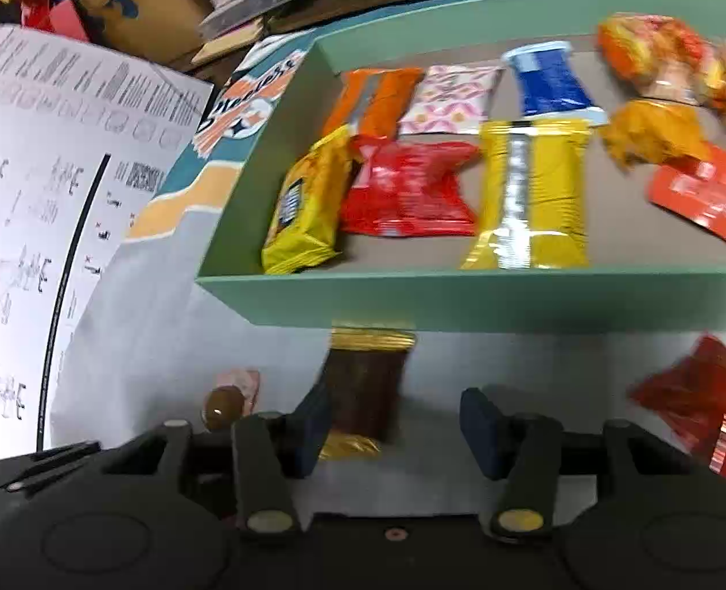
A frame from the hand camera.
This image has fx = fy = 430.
<question>Which is nearer to us in this shot, the spot at column 324, row 41 or the spot at column 303, row 496?</question>
<answer>spot at column 303, row 496</answer>
<question>In this picture, how far from the camera is the spot at column 261, row 1? Measure in centimeters. A rough figure will do.</question>
<answer>48</answer>
<question>What distance separates the spot at column 438, row 428 from the camera? Measure in centimeters. A rough figure will do.</question>
<answer>19</answer>
<question>Answer this for the image: the spot at column 710, row 208 closer to the camera than the spot at column 679, row 98?</question>
<answer>yep</answer>
<question>Give me the depth of the spot at column 439, row 398. Measure in centimeters. A rough figure will do.</question>
<answer>19</answer>
